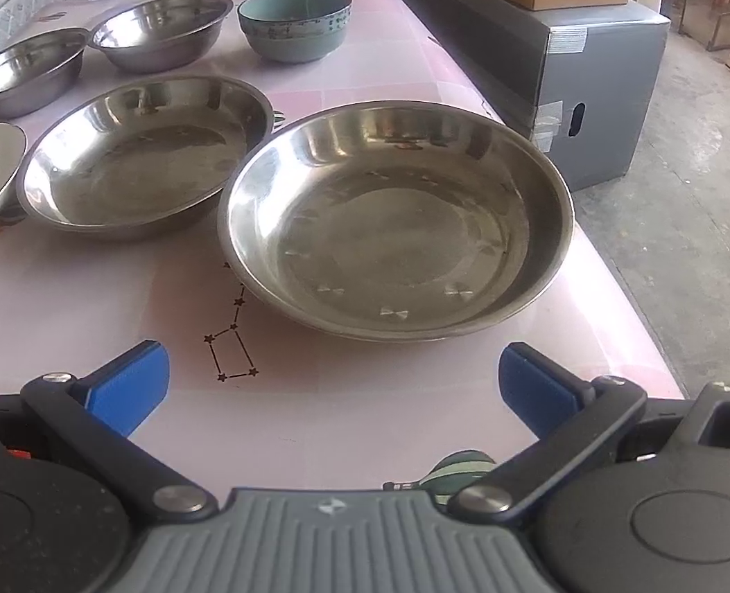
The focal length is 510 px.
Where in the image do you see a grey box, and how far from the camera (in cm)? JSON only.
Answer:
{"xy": [568, 81], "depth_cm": 83.7}

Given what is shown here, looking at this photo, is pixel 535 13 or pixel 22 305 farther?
pixel 535 13

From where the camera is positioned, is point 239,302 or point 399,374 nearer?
point 399,374

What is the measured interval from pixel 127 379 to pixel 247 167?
22.2 centimetres

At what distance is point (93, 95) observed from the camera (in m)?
0.450

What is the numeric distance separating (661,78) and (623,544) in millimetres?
1927

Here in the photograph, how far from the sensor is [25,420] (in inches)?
3.03

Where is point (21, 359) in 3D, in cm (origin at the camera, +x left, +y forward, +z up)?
(19.4, 24.9, -4.3)

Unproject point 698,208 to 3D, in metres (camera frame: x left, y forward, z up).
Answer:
(-0.812, 1.058, 0.182)

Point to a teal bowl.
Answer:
(294, 22)

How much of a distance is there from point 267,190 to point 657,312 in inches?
32.85

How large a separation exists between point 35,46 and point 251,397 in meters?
0.521

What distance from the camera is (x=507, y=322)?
0.270 m

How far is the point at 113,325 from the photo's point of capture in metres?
0.266

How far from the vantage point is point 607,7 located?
83.1 cm

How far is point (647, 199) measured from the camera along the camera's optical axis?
3.527 ft

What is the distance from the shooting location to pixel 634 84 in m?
0.911

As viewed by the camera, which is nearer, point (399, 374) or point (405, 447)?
point (405, 447)

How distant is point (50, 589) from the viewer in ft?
0.129
